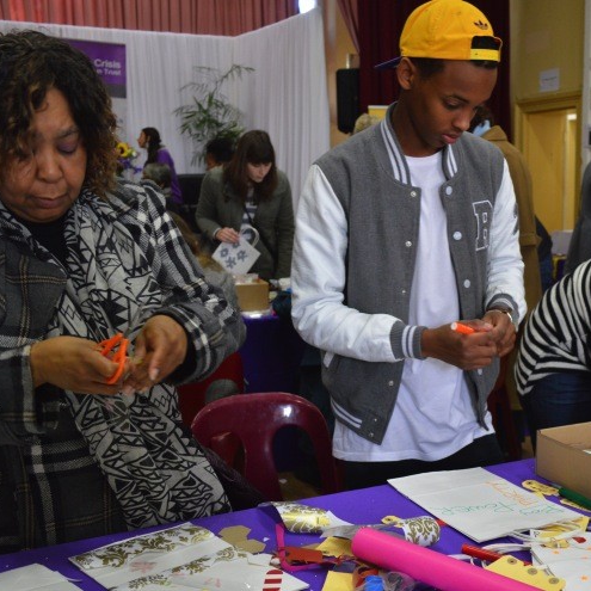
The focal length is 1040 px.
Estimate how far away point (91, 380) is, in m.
1.26
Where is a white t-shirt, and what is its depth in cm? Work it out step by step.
Position in the image: (429, 377)
Endpoints: (417, 459), (438, 153)
Size in the image = √((438 - 417)² + (459 - 153)²) = 307 px
True size ≈ 52.8 cm
Depth = focal length · true size / size in the image = 1040 · 52.8 / 307 = 178.9 cm
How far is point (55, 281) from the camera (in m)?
1.39
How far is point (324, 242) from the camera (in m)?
1.74
